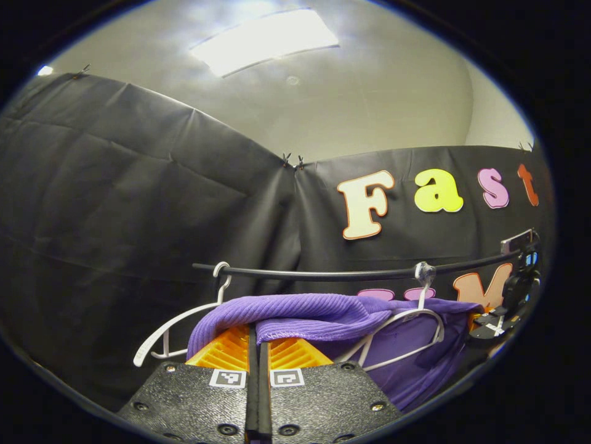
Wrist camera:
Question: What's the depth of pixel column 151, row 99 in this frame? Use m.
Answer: Roughly 0.425 metres

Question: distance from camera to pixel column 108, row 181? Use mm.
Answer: Roughly 313 millimetres

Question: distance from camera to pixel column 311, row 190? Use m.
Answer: Roughly 1.073 metres

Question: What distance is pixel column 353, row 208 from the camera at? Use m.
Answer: Roughly 0.887 metres

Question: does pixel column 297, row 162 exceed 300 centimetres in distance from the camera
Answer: Nope

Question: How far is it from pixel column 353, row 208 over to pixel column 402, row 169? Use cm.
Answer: Roughly 34.5 centimetres

